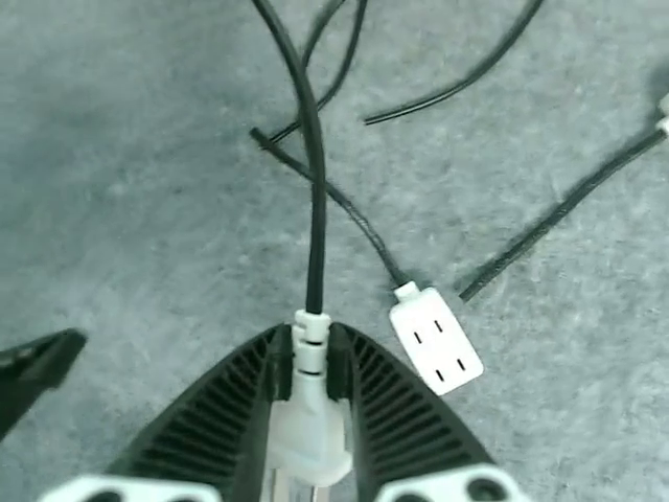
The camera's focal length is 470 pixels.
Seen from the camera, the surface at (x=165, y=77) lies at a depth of 277 mm.
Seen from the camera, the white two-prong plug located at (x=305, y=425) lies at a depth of 124 mm.
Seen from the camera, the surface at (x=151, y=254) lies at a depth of 278 mm.
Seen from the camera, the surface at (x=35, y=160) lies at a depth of 294 mm.
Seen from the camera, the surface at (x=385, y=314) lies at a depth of 256 mm.
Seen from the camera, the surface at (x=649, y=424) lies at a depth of 235 mm.
